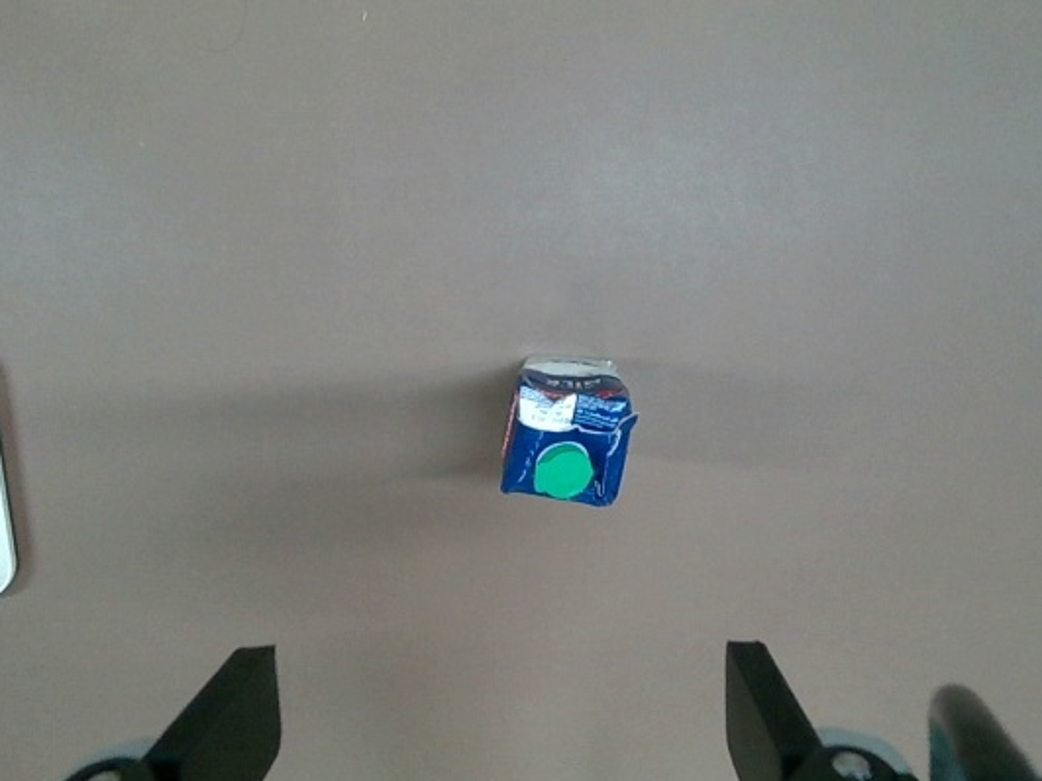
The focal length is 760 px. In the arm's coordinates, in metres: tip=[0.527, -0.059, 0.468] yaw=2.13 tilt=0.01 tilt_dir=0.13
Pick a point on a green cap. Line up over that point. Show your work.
Green cap: at (562, 466)
Spot straight below the gripper: (530, 425)
Error right in the image ≈ 0.017 m
Error up in the image ≈ -0.024 m
Image right, in the arm's axes = (cos(yaw), sin(yaw)) = (cos(2.13), sin(2.13)) = (-0.531, 0.848)
Image up, in the arm's axes = (-sin(yaw), cos(yaw)) = (-0.848, -0.531)
Move = error right * image right + error up * image up = 0.017 * (-0.531, 0.848) + (-0.024) * (-0.848, -0.531) = (0.011, 0.027) m
Target = tip + move = (0.527, -0.059) + (0.011, 0.027) = (0.538, -0.032) m
Length of the move = sqrt(0.011^2 + 0.027^2) = 0.029 m
Lined up to begin with (within 0.02 m)? 0.029 >= 0.02, so no
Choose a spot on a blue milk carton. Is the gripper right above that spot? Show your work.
Blue milk carton: at (572, 420)
Spot straight below the gripper: (530, 425)
Error right in the image ≈ 0.024 m
Error up in the image ≈ 0.002 m
Image right, in the arm's axes = (cos(yaw), sin(yaw)) = (cos(2.13), sin(2.13)) = (-0.531, 0.848)
Image up, in the arm's axes = (-sin(yaw), cos(yaw)) = (-0.848, -0.531)
Move = error right * image right + error up * image up = 0.024 * (-0.531, 0.848) + 0.002 * (-0.848, -0.531) = (-0.014, 0.019) m
Target = tip + move = (0.527, -0.059) + (-0.014, 0.019) = (0.513, -0.040) m
Length of the move = sqrt((-0.014)^2 + 0.019^2) = 0.024 m
Lined up (within 0.02 m)? 0.024 >= 0.02, so no
